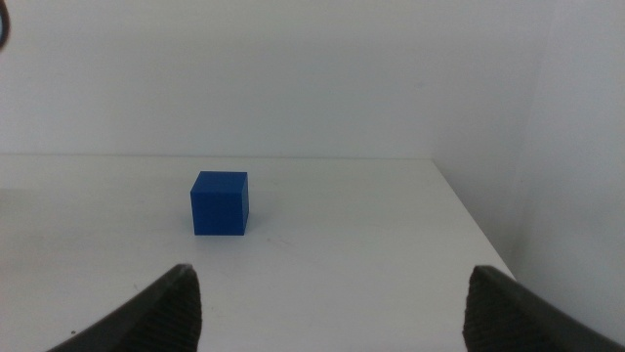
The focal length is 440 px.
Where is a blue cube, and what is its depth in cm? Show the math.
Position in the image: (220, 201)
Endpoints: (219, 233), (220, 172)
Span in pixels = √((220 − 219)² + (233 − 172)²) = 61 px
Actual span ≈ 6.6 cm
Distance = focal length × actual span / span in pixels = 440 × 6.6 / 61 = 47.6 cm
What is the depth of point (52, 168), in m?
0.60
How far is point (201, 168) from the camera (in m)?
0.62
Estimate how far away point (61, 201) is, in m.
0.52
